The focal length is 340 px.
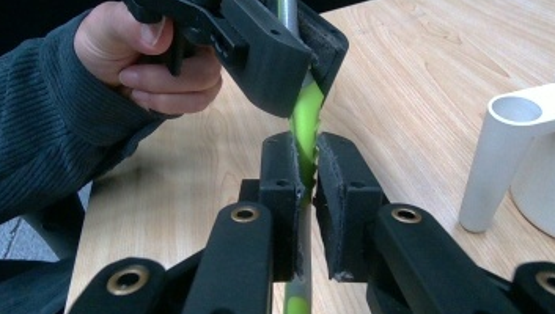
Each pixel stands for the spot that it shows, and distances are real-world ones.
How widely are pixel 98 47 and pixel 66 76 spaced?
0.043 m

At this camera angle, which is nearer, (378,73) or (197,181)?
(197,181)

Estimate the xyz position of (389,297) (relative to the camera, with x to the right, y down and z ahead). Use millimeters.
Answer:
(23, 29, 71)

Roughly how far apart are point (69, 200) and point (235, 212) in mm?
452

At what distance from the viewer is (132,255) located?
25.8 cm

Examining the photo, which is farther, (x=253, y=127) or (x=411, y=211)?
(x=253, y=127)

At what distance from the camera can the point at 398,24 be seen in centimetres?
42.5

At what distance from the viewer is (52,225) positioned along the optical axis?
1.466 ft

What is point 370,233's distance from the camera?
76mm

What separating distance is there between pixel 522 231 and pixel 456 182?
1.95 inches

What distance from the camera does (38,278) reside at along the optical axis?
0.957ft

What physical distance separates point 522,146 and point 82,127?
26.0 cm

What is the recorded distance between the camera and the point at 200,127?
1.135ft

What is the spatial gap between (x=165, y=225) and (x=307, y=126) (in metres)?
0.210

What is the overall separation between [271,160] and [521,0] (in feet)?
1.593

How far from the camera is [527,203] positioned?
214 millimetres

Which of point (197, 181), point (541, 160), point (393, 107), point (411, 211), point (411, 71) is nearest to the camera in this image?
point (411, 211)

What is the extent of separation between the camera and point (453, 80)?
1.084 feet

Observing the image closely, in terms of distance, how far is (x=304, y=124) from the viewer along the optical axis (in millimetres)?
90

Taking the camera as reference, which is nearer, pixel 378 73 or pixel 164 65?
pixel 164 65

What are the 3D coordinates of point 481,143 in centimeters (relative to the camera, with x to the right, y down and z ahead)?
(10.3, -0.7, 17.4)

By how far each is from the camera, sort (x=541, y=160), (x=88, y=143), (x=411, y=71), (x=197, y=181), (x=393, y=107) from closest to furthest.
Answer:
(x=541, y=160)
(x=88, y=143)
(x=197, y=181)
(x=393, y=107)
(x=411, y=71)

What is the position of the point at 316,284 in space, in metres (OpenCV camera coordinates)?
(0.024, 0.080, 0.215)
